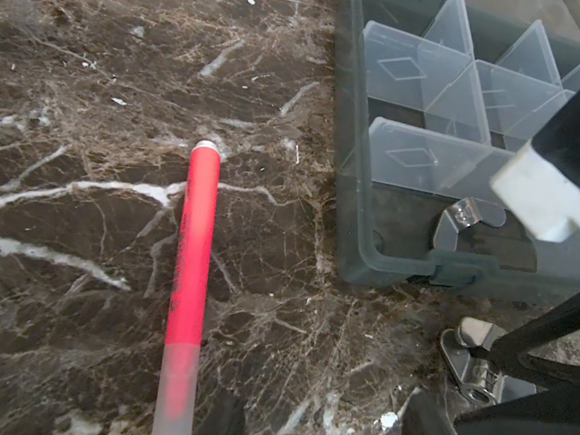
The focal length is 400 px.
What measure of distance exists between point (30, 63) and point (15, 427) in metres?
0.165

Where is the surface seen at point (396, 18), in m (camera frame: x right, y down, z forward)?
(0.082, -0.142, 0.289)

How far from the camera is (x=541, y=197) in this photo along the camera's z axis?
4.84 inches

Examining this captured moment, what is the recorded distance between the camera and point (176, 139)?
0.229 metres

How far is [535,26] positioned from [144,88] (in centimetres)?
27.8

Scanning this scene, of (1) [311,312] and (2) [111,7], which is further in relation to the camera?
(2) [111,7]

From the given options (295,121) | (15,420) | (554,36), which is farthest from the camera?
(554,36)

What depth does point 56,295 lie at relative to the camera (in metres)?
0.187

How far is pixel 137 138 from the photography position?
223 millimetres

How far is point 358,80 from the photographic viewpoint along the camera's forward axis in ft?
0.720

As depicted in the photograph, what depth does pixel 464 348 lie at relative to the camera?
0.224 meters

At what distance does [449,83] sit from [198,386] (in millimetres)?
223

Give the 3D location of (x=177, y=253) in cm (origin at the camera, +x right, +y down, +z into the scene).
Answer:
(-5.5, 1.6, 20.6)

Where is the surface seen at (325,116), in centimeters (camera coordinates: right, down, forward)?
(2.5, -6.4, 26.4)

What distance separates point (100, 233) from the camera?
0.201 metres

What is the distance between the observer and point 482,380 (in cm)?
21.6

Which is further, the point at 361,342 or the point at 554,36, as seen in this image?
the point at 554,36

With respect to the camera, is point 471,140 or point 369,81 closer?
point 471,140

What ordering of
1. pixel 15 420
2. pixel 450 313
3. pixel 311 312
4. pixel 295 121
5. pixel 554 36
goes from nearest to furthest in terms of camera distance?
pixel 15 420
pixel 311 312
pixel 450 313
pixel 295 121
pixel 554 36

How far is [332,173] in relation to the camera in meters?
0.249

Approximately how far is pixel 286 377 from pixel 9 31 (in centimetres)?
22.6

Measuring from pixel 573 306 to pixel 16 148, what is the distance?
10.69 inches

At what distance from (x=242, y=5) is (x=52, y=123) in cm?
14.5
